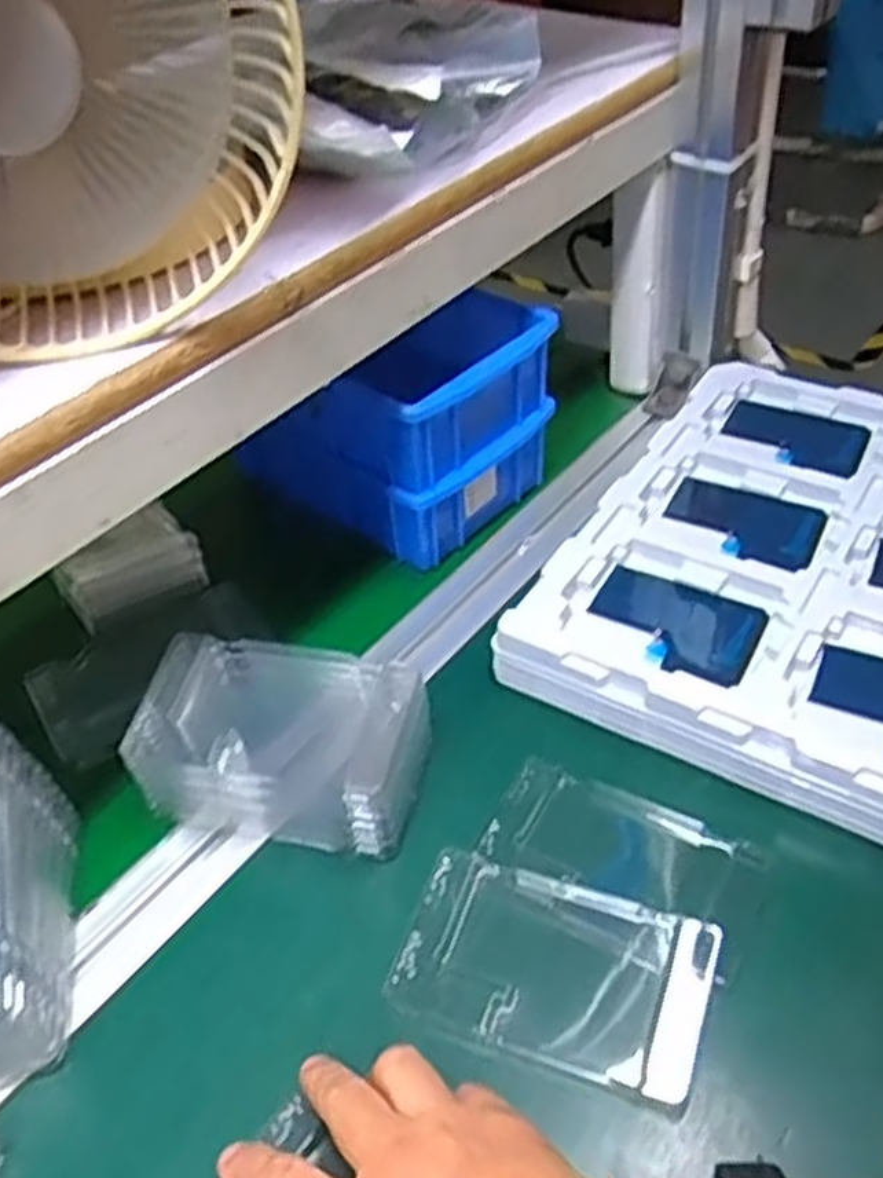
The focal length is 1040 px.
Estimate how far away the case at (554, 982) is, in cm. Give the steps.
Endpoints: (412, 926), (705, 1022)
Actual size ≈ 13.0 cm
Size in the image = √((705 − 412)² + (1022 − 926)²) = 308 px
Distance = focal length × actual size / size in the image = 1040 × 13.0 / 308 = 43.9 cm
